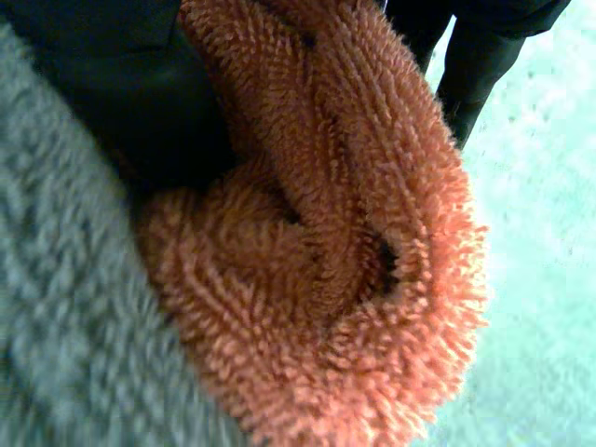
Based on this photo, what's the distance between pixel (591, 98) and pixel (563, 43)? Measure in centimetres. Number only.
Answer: 9.2
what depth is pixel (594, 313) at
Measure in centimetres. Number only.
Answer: 54.0
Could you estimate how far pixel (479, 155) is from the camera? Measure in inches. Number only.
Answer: 20.9
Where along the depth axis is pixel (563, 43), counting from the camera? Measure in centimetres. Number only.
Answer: 54.4
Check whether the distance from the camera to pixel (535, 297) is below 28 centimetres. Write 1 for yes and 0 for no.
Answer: 0
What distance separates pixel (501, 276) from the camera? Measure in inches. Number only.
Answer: 20.9
